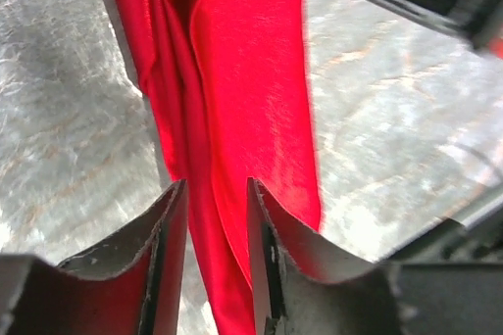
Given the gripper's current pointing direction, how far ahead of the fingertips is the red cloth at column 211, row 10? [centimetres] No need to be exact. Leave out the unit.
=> 6
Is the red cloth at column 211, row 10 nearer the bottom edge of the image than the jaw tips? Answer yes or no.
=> No.
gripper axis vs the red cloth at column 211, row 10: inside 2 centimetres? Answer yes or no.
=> No.
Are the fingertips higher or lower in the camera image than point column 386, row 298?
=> Higher.
